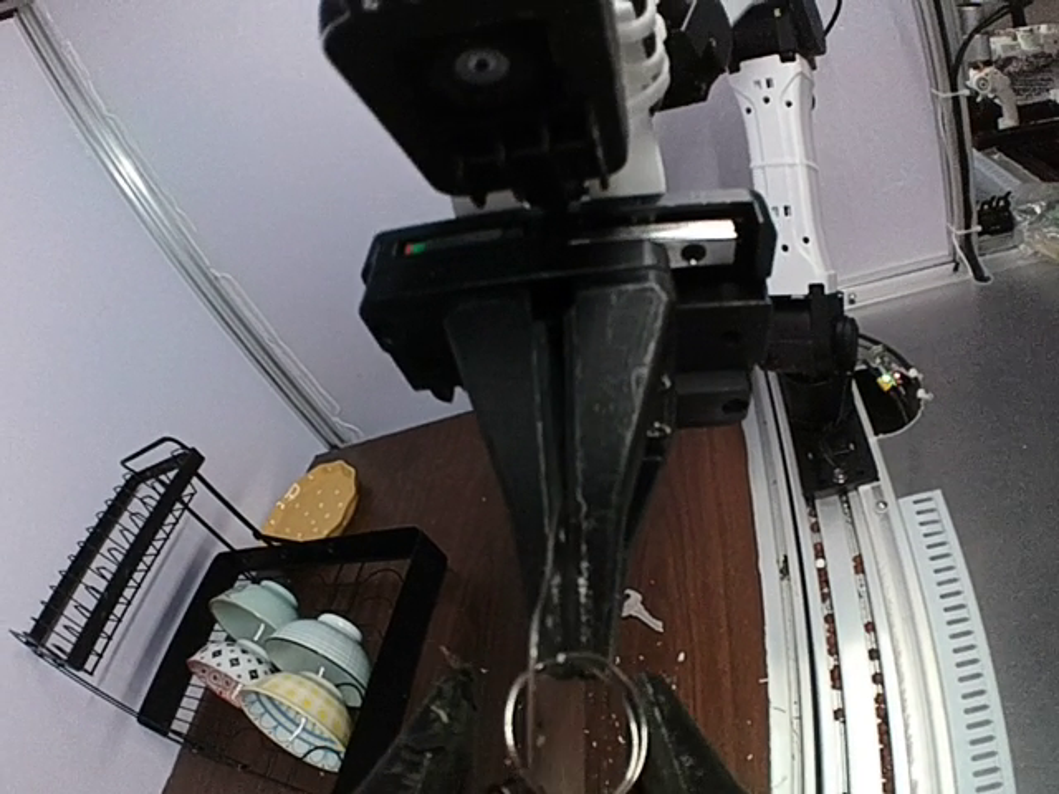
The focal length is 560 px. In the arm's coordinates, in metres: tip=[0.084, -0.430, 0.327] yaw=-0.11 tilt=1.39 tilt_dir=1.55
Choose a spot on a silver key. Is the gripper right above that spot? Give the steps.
Silver key: at (649, 621)
Where the gripper would land: below the picture
Gap right in the picture ≈ -0.055 m
Gap up in the picture ≈ 0.200 m
Picture right, in the arm's axes = (cos(yaw), sin(yaw)) = (cos(-0.11), sin(-0.11)) = (0.994, -0.110)
Picture up, in the arm's axes = (-sin(yaw), cos(yaw)) = (0.110, 0.994)
Move = gap right · picture right + gap up · picture up = -0.055 · (0.994, -0.110) + 0.200 · (0.110, 0.994) = (-0.033, 0.205) m
Goal = tip + move = (0.084, -0.430) + (-0.033, 0.205) = (0.051, -0.225) m
Length of the move = √((-0.033)² + 0.205²) = 0.208 m
Lined up (within 0.02 m)? 0.208 ≥ 0.02, so no
